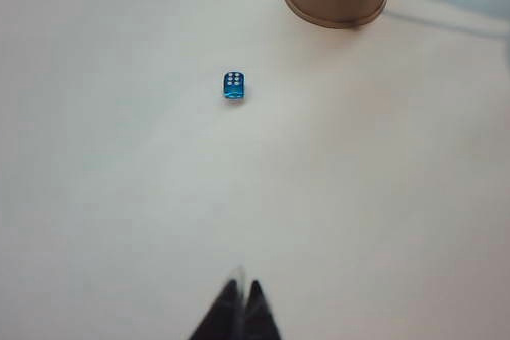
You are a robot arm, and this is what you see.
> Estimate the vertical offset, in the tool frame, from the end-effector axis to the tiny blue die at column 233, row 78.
down 30 millimetres
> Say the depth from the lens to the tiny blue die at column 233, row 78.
263 millimetres
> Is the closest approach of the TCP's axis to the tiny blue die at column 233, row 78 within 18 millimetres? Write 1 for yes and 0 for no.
0
